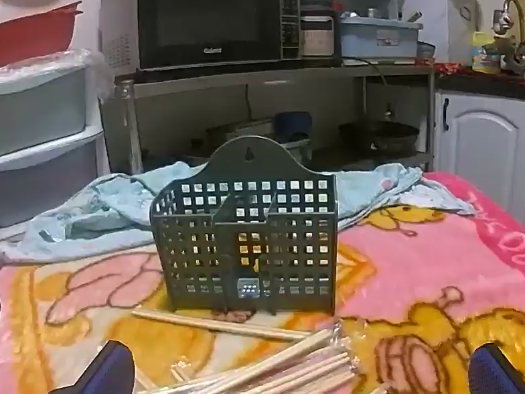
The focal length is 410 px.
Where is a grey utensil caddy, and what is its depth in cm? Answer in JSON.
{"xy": [244, 233], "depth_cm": 38.6}
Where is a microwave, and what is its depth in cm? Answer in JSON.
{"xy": [166, 15], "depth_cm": 80.0}
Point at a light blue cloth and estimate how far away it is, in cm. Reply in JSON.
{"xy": [106, 218], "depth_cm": 58.4}
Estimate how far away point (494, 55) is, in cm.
169.3
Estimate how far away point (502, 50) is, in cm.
157.9
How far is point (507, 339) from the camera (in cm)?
34.5
